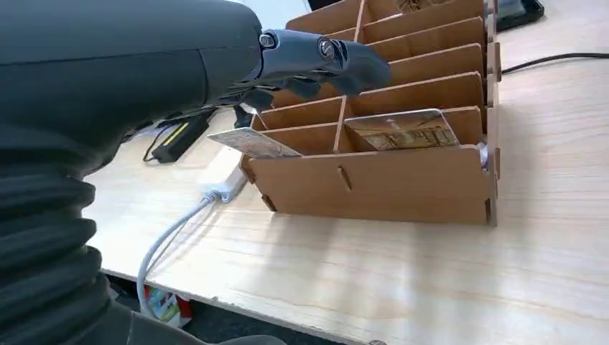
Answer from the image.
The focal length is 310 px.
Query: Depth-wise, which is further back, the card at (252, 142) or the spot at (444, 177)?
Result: The card at (252, 142) is the farther one.
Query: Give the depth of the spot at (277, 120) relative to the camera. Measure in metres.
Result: About 0.263 m.
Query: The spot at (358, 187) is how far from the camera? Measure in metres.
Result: 0.221 m, roughly.
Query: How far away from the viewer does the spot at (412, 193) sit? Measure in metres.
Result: Depth: 0.205 m.
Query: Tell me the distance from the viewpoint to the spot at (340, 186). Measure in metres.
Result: Maybe 0.228 m.
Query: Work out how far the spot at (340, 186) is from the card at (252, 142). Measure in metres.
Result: Roughly 0.071 m in a straight line.
